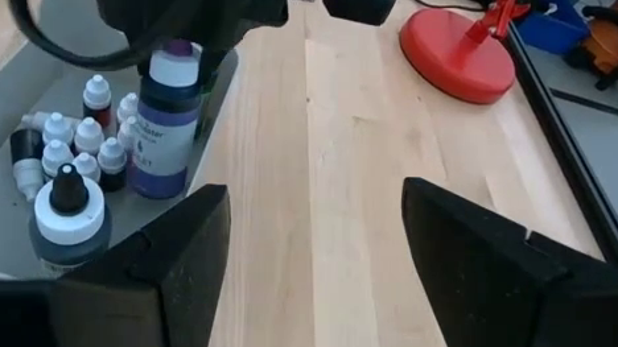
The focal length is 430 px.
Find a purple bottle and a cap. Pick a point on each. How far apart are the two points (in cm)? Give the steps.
Purple bottle: pixel (171, 98), depth ≈ 22.3 cm
Cap: pixel (87, 132), depth ≈ 26.2 cm
Difference in the image plane ≈ 6.4 cm
Depth difference = 26.2 − 22.3 = 3.9 cm
Straight-line distance = √(difference in the image plane² + depth difference²) = √(6.4² + 3.9²) = 7.5 cm
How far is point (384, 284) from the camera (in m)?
0.307
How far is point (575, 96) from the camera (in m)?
2.341
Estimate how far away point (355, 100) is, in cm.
42.4
